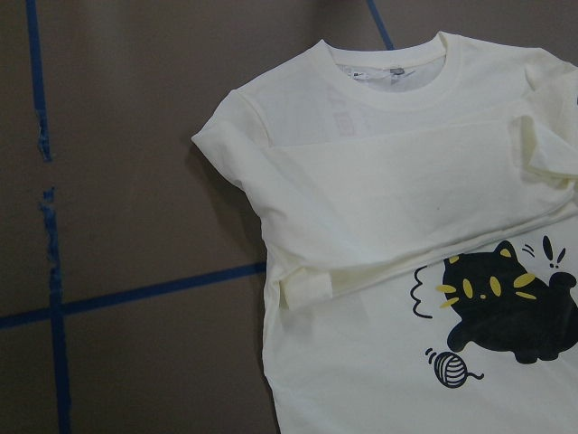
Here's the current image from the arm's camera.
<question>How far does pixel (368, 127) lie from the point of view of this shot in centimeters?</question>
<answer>46.7 cm</answer>
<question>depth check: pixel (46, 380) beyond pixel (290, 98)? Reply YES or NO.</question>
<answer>NO</answer>
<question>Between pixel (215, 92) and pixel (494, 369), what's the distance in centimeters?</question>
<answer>38.9 cm</answer>
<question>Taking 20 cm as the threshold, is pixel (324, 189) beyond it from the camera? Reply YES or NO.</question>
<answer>YES</answer>
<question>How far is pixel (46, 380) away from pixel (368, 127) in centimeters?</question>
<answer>38.4 cm</answer>
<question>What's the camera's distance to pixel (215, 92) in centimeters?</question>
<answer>45.1 cm</answer>
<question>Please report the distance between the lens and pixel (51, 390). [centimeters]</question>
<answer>31.9 cm</answer>
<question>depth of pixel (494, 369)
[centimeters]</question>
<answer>38.6 cm</answer>
